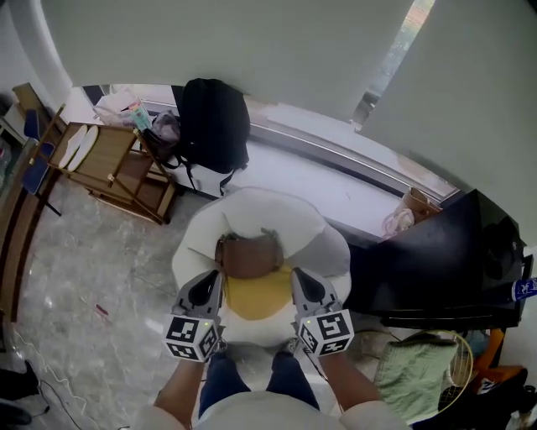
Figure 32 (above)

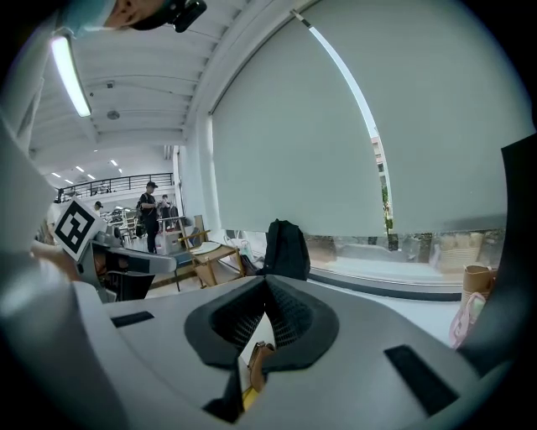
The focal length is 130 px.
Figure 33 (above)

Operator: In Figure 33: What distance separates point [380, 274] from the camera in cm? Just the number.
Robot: 62.3
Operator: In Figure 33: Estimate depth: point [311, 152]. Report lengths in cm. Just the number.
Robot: 66.0
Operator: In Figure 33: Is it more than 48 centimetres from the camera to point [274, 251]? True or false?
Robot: True.
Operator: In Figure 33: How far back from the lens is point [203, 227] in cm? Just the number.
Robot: 179.9
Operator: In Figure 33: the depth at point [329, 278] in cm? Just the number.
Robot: 74.0
